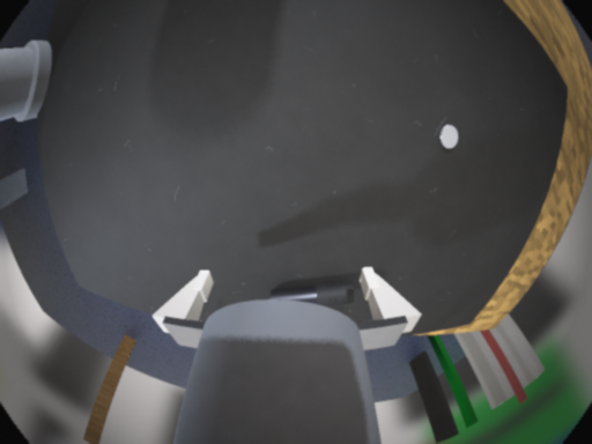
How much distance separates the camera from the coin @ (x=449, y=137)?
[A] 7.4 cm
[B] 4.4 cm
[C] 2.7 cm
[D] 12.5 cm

[D] 12.5 cm

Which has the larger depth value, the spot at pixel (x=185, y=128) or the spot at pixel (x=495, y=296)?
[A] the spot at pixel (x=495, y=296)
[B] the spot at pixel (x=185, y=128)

[A] the spot at pixel (x=495, y=296)

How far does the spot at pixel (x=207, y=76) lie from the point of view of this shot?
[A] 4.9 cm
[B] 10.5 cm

[B] 10.5 cm

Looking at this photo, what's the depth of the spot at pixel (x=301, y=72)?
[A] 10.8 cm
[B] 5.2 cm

[A] 10.8 cm

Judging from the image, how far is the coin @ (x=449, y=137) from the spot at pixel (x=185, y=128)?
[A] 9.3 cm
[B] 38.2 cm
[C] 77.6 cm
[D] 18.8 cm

[D] 18.8 cm

